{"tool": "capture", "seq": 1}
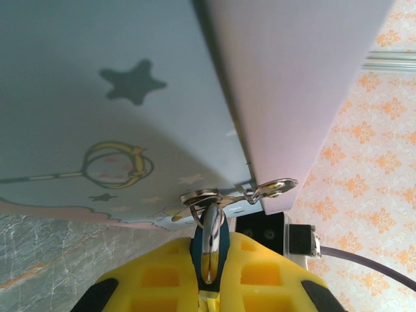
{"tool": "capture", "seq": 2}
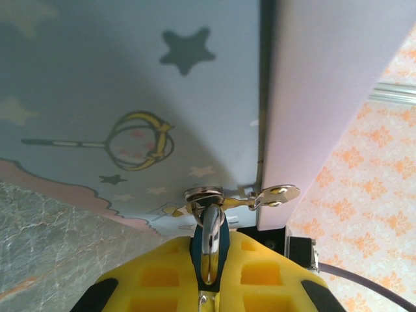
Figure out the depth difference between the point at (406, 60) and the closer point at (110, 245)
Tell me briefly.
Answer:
Roughly 39.5 cm.
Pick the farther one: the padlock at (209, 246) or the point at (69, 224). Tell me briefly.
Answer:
It's the point at (69, 224).
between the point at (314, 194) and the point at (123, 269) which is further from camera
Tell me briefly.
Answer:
That would be the point at (314, 194).
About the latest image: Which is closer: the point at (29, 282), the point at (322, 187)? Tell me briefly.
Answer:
That's the point at (29, 282).
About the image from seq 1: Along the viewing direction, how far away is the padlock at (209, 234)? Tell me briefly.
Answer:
It's roughly 6.6 cm from the lens.
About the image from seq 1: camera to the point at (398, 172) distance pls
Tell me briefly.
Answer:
That's 61.4 cm.
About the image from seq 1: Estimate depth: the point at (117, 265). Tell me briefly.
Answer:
About 20.6 cm from the camera.
